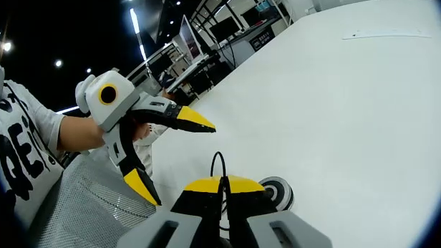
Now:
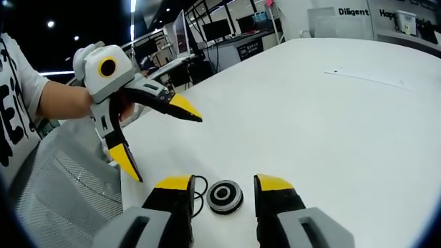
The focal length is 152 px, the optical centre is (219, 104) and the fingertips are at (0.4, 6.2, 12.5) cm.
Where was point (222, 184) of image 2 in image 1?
[265, 183]
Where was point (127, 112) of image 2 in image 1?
[140, 134]
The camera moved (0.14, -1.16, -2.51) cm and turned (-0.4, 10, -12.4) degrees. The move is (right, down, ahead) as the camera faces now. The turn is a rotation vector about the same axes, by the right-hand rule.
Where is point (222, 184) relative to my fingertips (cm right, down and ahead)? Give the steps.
Match in image 1: (265, 183)
Lens distortion: too large to triangulate
Depth by eye ≈ 16.2 cm
Right of the camera ≈ 0.4 cm
Down from the camera ≈ 9.5 cm
Offset = (right, down, depth) - fingertips = (0.4, 9.5, 16.2) - (0.4, 6.2, 12.5) = (0.0, 3.3, 3.7) cm
If I closed now, would that point be between the fingertips? no
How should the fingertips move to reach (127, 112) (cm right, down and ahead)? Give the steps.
Match in image 1: (140, 134)
Lens distortion: too large to triangulate
Depth by eye ≈ 22.4 cm
Right of the camera ≈ -15.5 cm
Down from the camera ≈ 1.5 cm
Offset = (right, down, depth) - fingertips = (-15.5, 1.5, 22.4) - (0.4, 6.2, 12.5) = (-15.9, -4.7, 9.9) cm
If I closed now, would that point be between the fingertips? no
